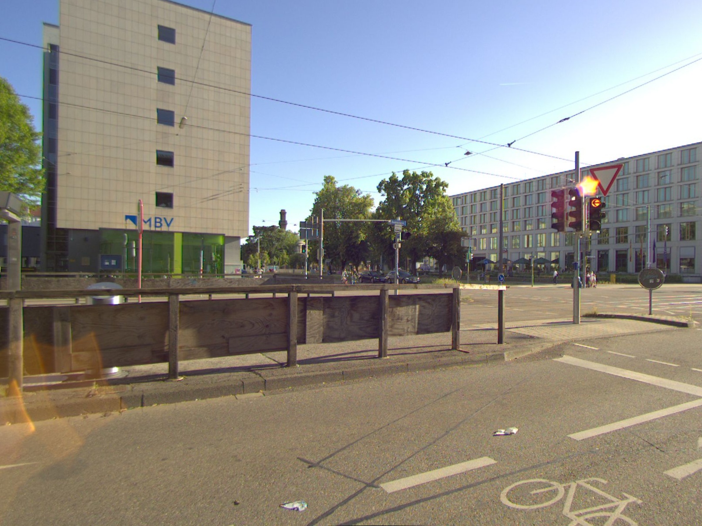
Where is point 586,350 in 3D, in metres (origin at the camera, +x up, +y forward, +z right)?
(-1.51, 7.41, 4.21)

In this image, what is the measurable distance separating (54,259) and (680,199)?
3593 inches

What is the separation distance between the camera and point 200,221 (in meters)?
38.2

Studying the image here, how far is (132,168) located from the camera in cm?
3598

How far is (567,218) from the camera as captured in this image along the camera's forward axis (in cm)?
1146

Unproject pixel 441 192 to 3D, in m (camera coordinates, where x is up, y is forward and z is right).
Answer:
(10.64, 67.01, 14.19)

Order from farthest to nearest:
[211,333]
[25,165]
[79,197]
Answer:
[79,197] > [25,165] > [211,333]

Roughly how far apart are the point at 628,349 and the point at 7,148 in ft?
112

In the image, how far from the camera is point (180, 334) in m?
5.28

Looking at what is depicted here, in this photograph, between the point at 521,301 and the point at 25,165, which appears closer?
the point at 521,301

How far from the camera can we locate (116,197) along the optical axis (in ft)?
116

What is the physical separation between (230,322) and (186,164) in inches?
1399

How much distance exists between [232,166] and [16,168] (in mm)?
15161

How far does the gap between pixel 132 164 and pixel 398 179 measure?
135 ft

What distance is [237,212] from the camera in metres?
39.6

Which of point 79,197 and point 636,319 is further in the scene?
point 79,197

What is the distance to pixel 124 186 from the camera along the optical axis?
35692 mm

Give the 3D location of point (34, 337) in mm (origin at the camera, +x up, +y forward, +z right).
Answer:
(-739, 4682, -3250)

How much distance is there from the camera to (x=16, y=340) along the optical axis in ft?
14.9

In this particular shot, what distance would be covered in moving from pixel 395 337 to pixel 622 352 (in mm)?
4029

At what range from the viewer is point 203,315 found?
17.7ft

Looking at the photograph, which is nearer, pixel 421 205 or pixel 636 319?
pixel 636 319

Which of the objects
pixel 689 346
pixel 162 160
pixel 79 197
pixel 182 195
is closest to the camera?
pixel 689 346
